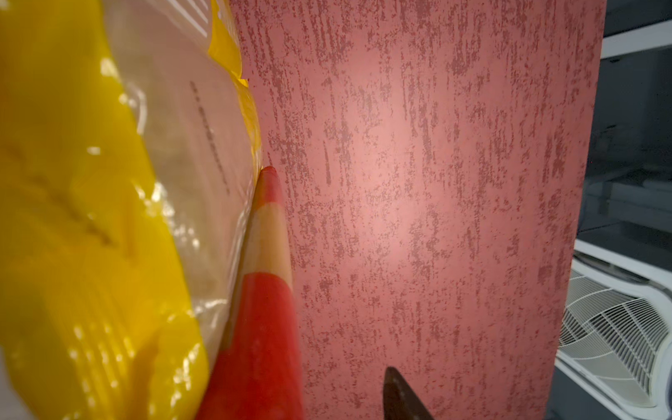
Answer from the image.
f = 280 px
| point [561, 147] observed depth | 53 centimetres |
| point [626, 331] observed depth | 164 centimetres |
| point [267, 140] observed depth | 42 centimetres |
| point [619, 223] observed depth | 199 centimetres |
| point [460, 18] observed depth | 44 centimetres |
